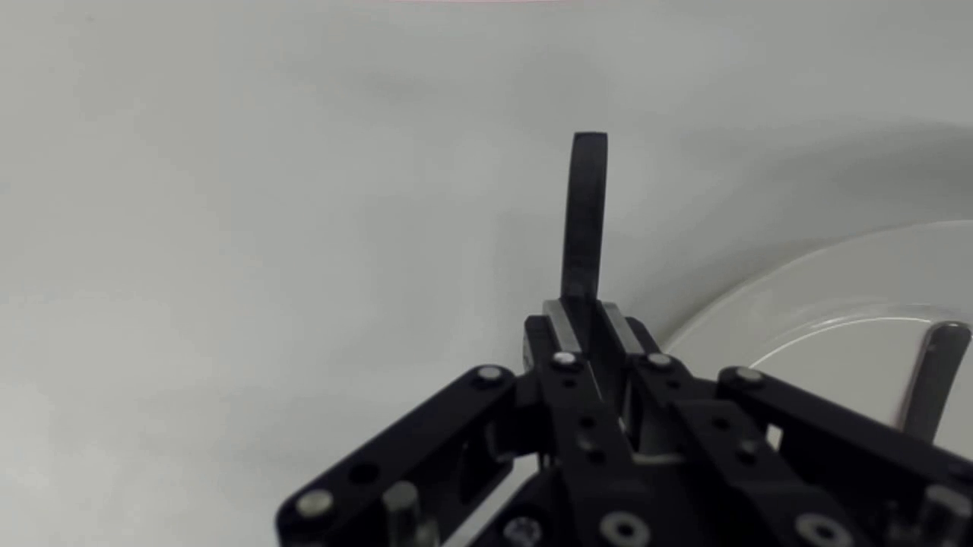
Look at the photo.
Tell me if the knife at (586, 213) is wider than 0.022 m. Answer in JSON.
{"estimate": false}
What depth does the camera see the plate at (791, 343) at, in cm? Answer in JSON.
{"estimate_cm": 23.2}
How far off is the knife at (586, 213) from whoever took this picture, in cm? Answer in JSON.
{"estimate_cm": 16.4}
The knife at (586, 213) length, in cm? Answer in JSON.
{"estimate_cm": 5.4}
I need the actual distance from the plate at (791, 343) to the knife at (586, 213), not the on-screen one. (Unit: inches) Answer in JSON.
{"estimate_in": 5.3}
